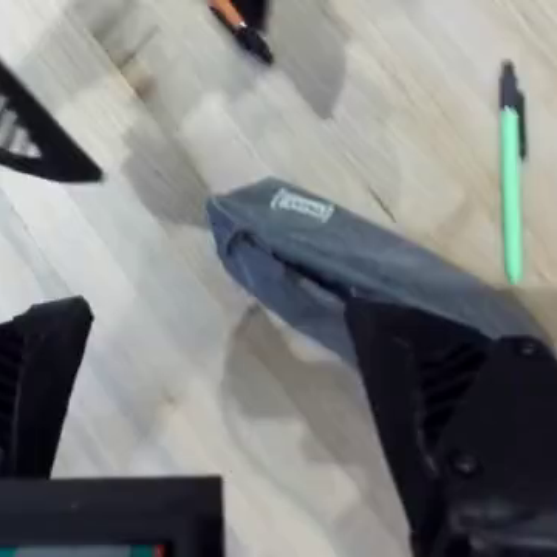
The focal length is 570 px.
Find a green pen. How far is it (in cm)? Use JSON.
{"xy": [511, 155], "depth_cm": 36.2}
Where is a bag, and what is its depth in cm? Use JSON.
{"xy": [362, 271], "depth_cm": 30.3}
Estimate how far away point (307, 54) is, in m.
0.406
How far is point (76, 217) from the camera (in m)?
0.452
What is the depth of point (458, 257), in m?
0.378
